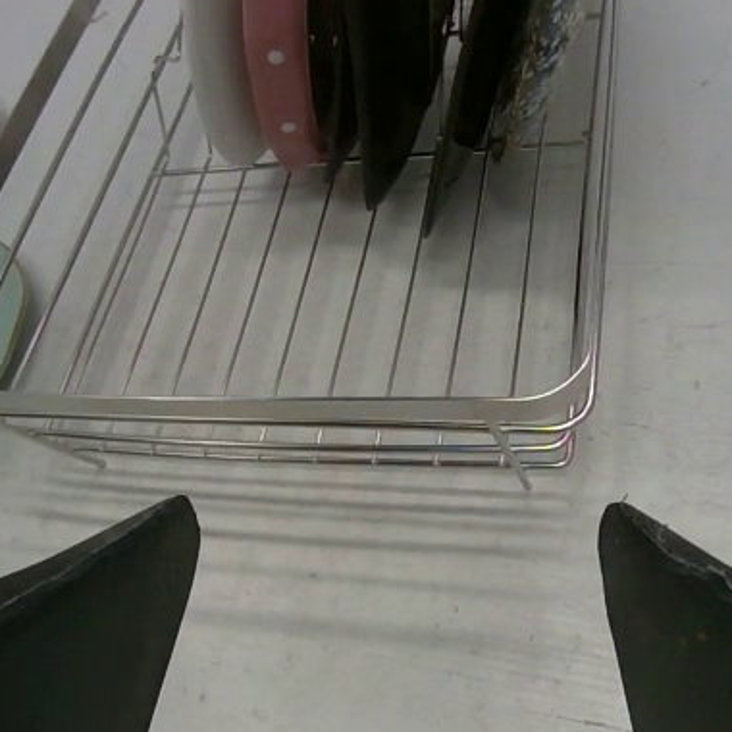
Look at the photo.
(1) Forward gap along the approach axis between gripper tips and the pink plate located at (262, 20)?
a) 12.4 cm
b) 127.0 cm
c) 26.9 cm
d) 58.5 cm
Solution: c
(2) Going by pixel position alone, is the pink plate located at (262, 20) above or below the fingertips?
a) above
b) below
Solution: a
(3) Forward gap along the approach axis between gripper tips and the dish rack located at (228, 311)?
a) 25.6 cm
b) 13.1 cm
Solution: a
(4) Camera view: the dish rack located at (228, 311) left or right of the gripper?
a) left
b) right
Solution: a
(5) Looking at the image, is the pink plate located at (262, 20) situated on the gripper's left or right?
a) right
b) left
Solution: b
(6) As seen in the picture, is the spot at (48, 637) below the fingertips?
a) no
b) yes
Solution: b
